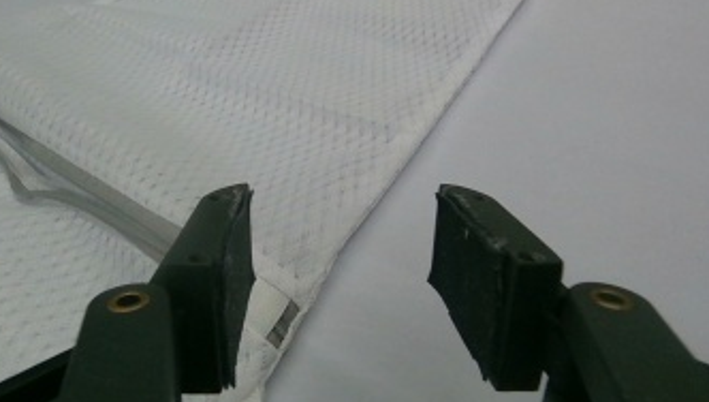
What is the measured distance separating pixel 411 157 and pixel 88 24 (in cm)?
25.7

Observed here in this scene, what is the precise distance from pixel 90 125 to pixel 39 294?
9.1 cm

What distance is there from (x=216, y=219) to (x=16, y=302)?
5.12 inches

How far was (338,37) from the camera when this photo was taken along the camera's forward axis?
29.6cm

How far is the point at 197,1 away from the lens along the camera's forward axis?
0.347 meters

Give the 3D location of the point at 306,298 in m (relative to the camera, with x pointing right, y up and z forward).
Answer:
(-0.017, -0.034, 0.160)

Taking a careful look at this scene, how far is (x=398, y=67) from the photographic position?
0.267 m

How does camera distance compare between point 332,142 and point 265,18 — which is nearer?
point 332,142

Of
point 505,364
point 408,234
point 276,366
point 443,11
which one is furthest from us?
point 443,11

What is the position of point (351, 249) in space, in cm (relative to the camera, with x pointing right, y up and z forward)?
(-0.2, -1.8, 17.8)

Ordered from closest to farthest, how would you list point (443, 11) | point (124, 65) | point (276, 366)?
point (276, 366) → point (124, 65) → point (443, 11)

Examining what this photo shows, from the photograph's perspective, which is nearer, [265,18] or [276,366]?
[276,366]

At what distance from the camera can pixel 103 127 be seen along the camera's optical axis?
21.9 cm

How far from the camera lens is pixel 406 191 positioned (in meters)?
0.199

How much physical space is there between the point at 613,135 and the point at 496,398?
0.470ft

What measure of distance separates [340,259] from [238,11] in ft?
0.770

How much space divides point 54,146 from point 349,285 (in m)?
0.159

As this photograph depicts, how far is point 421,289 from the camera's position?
0.541 ft

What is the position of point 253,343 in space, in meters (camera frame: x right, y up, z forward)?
(-0.033, -0.045, 0.146)

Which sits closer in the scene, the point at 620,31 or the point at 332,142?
the point at 332,142

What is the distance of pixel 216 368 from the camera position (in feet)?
0.242

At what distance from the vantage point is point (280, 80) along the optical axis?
0.262m

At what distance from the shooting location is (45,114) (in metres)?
0.222
